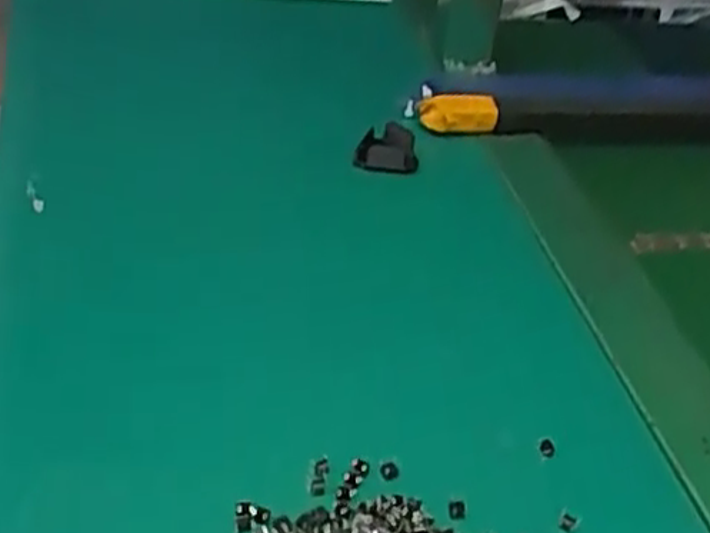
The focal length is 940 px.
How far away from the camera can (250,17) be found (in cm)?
80.1

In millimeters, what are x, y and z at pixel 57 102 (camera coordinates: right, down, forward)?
(-318, -175, 1010)

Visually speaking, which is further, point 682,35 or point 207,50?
point 682,35

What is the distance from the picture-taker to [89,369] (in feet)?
4.249

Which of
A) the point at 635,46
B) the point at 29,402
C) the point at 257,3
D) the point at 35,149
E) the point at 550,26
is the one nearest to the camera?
the point at 257,3

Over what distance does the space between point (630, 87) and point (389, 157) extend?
0.211 metres

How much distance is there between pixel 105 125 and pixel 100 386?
443 mm

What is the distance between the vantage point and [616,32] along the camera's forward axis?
96.0 centimetres

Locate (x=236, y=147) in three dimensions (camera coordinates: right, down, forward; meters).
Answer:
(-0.137, -0.137, 1.090)

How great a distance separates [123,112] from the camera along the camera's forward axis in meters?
1.006

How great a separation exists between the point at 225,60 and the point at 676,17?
47.8 centimetres

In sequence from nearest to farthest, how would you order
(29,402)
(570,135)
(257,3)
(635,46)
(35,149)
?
(570,135), (257,3), (635,46), (35,149), (29,402)

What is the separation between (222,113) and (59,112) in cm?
18.0

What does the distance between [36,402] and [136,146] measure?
47.5 cm

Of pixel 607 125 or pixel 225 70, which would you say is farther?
pixel 225 70

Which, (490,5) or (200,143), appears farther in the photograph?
(200,143)

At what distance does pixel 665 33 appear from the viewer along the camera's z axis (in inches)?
39.33

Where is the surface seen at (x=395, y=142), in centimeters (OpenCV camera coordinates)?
(2.5, -7.8, 59.4)

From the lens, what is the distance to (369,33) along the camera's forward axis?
2.872 feet

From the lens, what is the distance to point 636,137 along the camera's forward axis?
2.189ft

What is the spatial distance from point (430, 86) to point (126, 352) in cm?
81.4

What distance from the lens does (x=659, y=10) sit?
1006mm

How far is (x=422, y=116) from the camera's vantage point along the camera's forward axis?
63.0 cm
